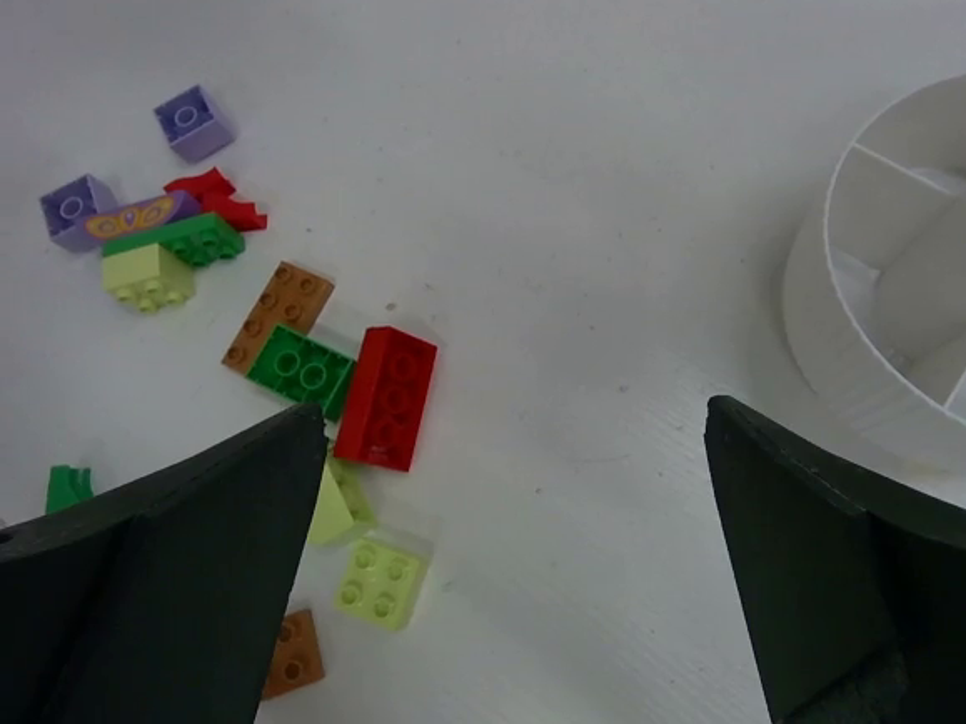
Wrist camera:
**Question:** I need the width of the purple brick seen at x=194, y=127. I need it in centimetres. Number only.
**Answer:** 3.4

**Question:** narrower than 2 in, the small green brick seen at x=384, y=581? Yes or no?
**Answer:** Yes.

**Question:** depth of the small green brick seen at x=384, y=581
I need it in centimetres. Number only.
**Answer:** 28.9

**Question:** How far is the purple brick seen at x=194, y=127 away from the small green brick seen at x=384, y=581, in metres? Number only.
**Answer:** 0.279

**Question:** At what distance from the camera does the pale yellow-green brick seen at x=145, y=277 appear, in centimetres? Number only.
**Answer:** 33.9

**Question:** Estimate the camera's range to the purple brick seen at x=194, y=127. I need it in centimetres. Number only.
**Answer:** 38.0

